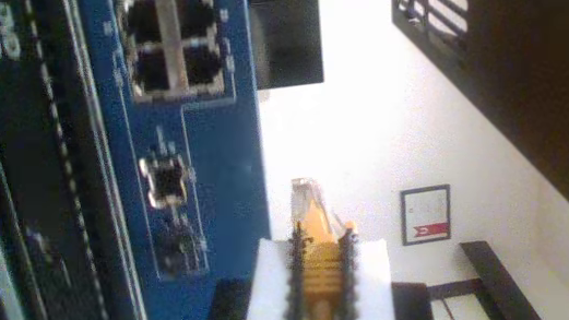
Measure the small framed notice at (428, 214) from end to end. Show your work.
Actual size ≈ 29.3 cm
Opposite edges: (402, 216), (449, 213)
Size in the image = sqrt((449 - 402)^2 + (216 - 213)^2) = 47 px
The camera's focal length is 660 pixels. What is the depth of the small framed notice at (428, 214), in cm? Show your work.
Depth = focal length * actual size / size in the image = 660 * 29.3 / 47 = 411.4 cm
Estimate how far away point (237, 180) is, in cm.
20.2
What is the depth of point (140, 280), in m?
0.206
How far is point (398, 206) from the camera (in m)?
3.888
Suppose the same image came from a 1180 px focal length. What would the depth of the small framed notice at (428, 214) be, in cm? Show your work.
Depth = focal length * actual size / size in the image = 1180 * 29.3 / 47 = 735.6 cm
